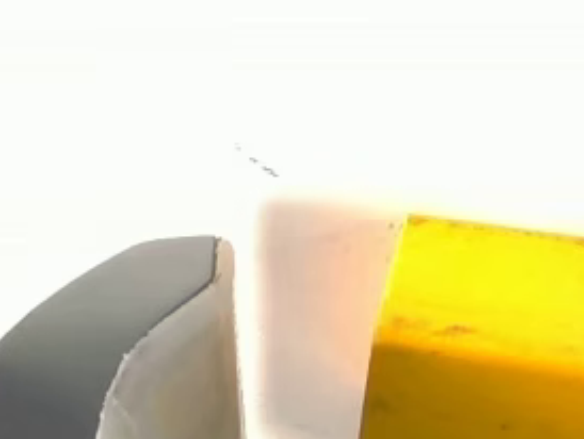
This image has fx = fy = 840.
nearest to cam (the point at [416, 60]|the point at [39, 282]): The point at [416, 60].
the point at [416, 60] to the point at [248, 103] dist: 3 cm.
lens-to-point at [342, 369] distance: 17 cm.
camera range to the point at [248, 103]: 15 cm.
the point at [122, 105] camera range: 16 cm.
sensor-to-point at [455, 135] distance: 15 cm.
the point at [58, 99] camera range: 16 cm.
